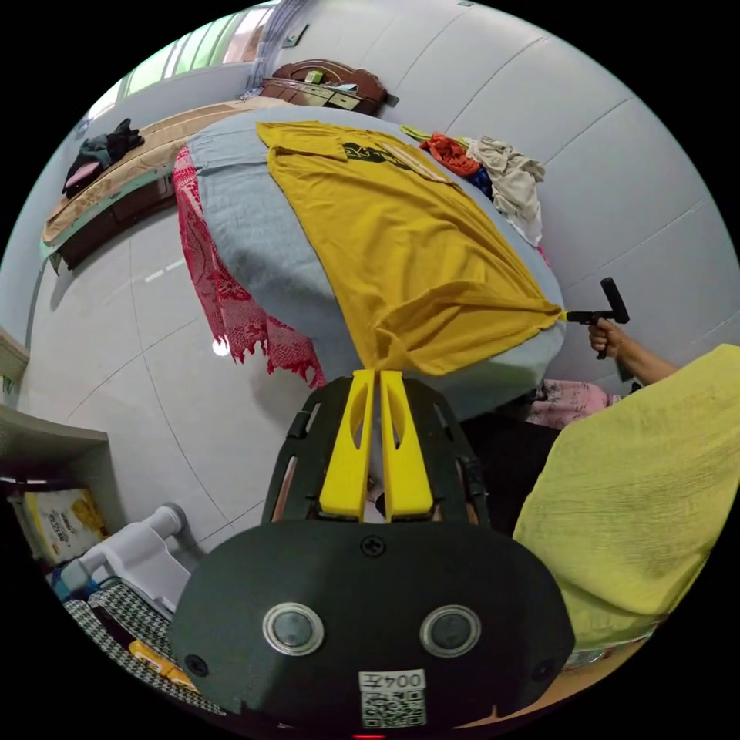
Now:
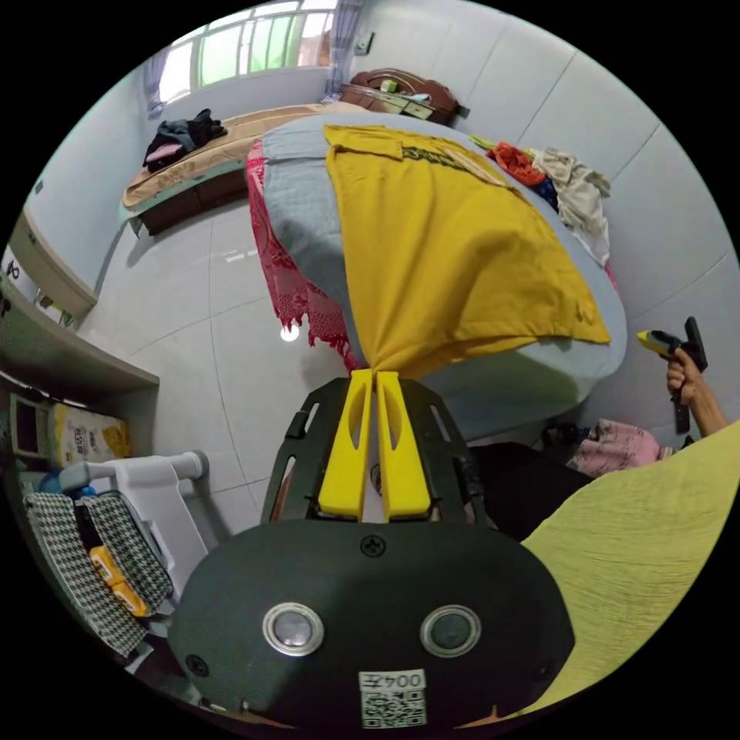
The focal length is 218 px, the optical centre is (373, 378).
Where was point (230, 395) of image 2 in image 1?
[185, 435]
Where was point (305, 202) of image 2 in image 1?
[258, 223]
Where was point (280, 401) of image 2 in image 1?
[237, 429]
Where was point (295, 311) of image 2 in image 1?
[248, 341]
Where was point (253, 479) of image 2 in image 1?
[235, 517]
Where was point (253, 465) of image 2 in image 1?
[230, 502]
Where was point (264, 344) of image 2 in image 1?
[205, 372]
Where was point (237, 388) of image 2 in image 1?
[190, 425]
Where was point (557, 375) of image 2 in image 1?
[520, 370]
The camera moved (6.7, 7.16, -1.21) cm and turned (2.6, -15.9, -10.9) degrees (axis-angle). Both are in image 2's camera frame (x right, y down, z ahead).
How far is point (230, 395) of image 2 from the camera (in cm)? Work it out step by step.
In image 1: (185, 435)
Lens distortion: too large to triangulate
Estimated depth ~ 105.8 cm
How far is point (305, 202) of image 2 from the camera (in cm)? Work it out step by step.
In image 1: (258, 223)
Lens distortion: too large to triangulate
Estimated depth ~ 28.6 cm
